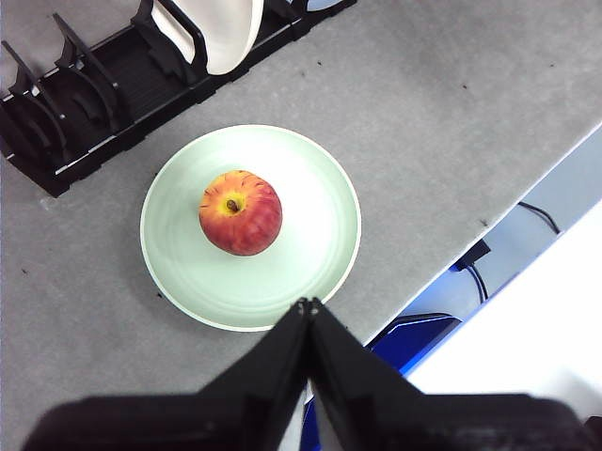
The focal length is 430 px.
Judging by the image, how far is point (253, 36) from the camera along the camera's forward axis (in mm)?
367

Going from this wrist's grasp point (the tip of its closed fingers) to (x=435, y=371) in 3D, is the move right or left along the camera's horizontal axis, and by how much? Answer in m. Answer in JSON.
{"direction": "right", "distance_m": 0.114}

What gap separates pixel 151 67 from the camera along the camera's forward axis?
45.9 centimetres

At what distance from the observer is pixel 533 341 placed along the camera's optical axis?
0.398 meters

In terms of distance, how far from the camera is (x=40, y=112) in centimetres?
41.6

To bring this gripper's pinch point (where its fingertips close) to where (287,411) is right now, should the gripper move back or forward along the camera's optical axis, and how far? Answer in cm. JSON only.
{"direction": "back", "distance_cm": 4.0}

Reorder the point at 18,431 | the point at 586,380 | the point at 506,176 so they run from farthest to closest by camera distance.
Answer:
the point at 506,176 → the point at 586,380 → the point at 18,431

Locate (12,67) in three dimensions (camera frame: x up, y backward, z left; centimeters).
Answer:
(17.0, -45.6, 31.5)

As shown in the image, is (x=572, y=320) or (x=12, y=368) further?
(x=572, y=320)

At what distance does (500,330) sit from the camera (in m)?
0.400

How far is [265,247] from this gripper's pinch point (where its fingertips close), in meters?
0.243

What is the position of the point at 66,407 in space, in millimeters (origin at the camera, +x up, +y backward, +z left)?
(-24, -56, 31)

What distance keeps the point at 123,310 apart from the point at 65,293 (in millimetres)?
55

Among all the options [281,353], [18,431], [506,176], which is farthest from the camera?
[506,176]

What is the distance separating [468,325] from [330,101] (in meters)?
0.270

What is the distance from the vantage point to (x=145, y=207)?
1.276 ft

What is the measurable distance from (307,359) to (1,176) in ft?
1.418

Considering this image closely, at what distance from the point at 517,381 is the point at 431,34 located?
38.5cm

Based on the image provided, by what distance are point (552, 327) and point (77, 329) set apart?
432 mm

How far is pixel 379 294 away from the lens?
40.1 cm

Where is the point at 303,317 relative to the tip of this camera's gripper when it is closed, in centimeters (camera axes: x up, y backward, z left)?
(0.2, 1.9, 0.1)

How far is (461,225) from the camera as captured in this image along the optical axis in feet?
1.399

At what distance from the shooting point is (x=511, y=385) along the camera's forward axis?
38.5 centimetres

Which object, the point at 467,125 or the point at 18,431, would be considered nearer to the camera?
the point at 18,431

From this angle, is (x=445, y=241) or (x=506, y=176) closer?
(x=445, y=241)

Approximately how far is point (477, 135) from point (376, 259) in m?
0.181

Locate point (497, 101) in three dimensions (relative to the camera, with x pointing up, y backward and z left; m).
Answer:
(0.138, -0.476, -0.210)
